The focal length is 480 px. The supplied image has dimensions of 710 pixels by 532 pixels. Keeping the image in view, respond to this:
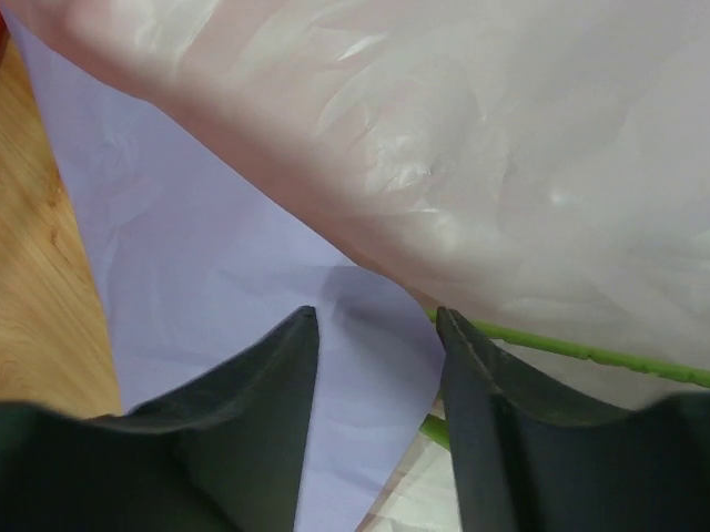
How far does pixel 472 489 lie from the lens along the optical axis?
0.10m

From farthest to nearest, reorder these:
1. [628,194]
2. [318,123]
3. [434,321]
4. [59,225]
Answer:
[59,225], [318,123], [434,321], [628,194]

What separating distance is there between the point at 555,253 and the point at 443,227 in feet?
0.13

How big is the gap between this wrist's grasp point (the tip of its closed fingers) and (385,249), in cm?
4.5

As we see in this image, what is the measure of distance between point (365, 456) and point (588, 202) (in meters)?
0.13

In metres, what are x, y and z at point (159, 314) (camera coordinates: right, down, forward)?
(-0.097, 0.024, 0.242)

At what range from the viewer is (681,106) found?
0.457ft

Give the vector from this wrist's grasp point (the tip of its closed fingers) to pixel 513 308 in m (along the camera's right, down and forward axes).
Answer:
(0.053, -0.002, 0.015)

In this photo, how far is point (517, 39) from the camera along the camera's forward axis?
0.529ft

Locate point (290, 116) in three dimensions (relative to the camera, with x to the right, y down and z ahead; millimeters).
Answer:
(-27, -64, 205)

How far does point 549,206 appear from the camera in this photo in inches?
6.22

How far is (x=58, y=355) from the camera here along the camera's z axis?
281 mm

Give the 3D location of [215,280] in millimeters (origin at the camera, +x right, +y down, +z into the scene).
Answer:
(-64, 7, 223)

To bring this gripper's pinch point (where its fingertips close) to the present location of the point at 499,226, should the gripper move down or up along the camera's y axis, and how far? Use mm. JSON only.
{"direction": "up", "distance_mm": 31}

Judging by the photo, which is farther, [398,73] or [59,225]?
[59,225]

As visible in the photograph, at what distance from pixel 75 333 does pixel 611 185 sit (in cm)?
27.7

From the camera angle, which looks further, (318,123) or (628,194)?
(318,123)

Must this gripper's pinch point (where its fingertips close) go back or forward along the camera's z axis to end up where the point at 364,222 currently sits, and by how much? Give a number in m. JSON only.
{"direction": "forward", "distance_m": 0.041}

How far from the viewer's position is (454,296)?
17.4 cm

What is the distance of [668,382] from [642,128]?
81mm

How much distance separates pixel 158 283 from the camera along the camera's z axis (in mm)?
241

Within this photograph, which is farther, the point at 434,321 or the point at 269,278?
the point at 269,278

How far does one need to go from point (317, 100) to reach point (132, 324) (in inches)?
5.89

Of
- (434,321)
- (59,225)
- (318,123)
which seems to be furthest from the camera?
(59,225)

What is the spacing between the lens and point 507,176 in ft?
0.54

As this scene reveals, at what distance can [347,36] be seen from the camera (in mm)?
191

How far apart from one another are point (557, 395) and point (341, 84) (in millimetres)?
154
